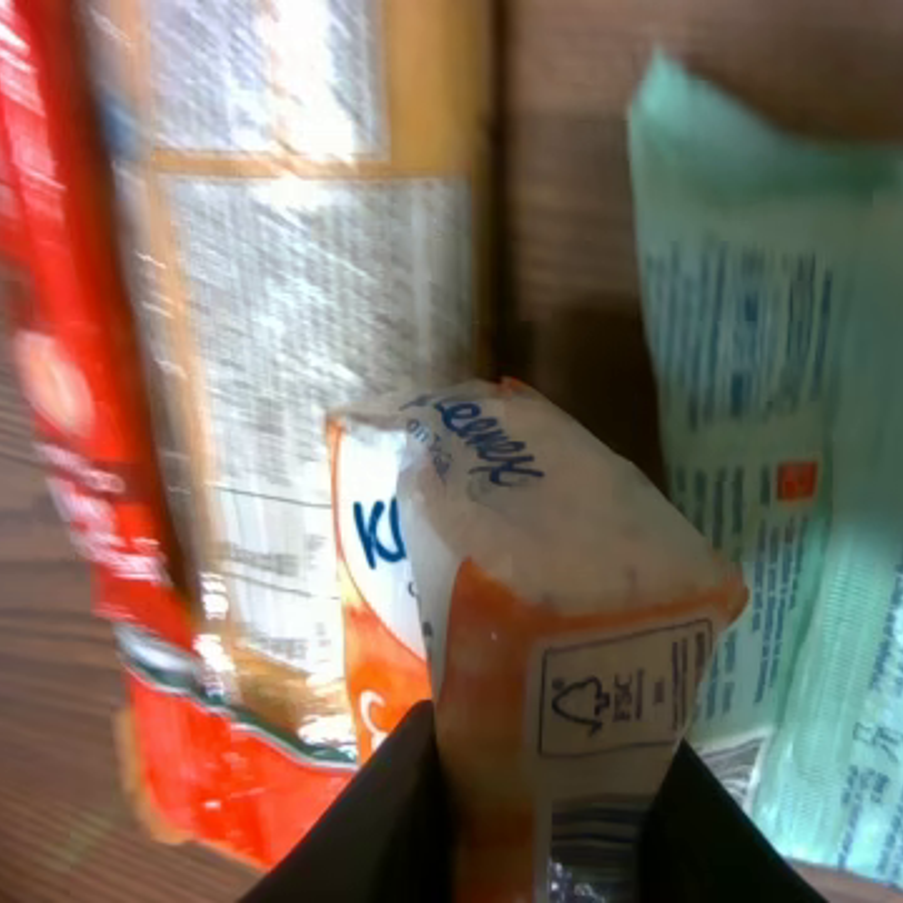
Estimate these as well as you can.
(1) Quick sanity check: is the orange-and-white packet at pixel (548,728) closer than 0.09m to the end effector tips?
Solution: Yes
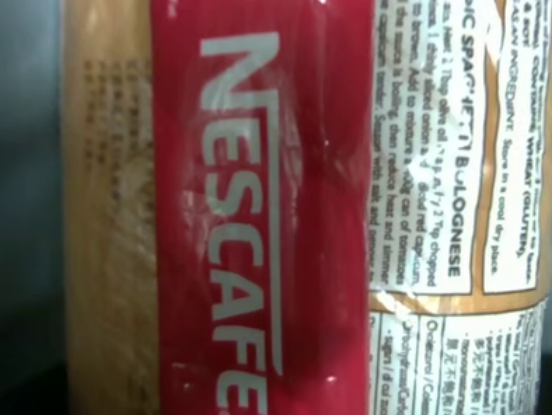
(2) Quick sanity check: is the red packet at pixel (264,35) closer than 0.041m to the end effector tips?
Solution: No
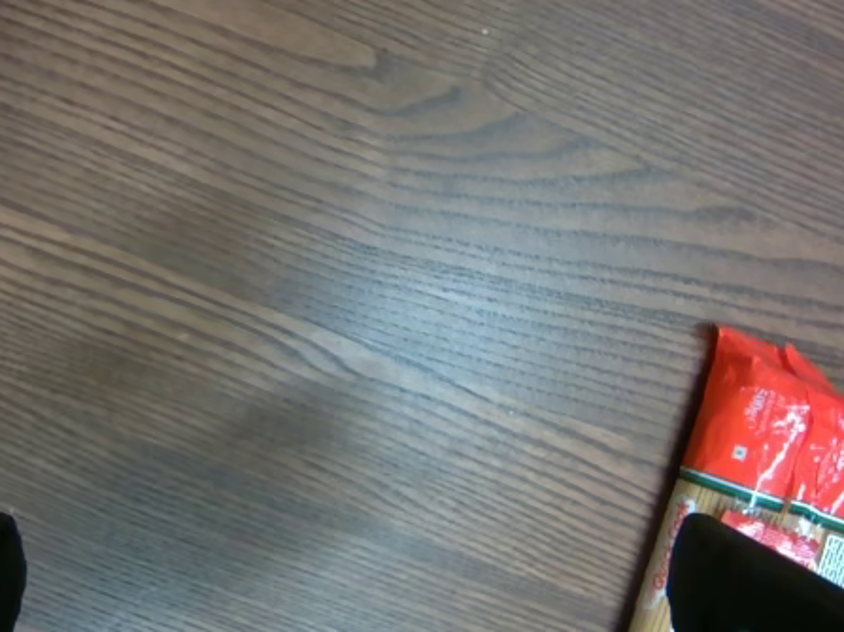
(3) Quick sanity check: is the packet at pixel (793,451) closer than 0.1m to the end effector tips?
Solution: No
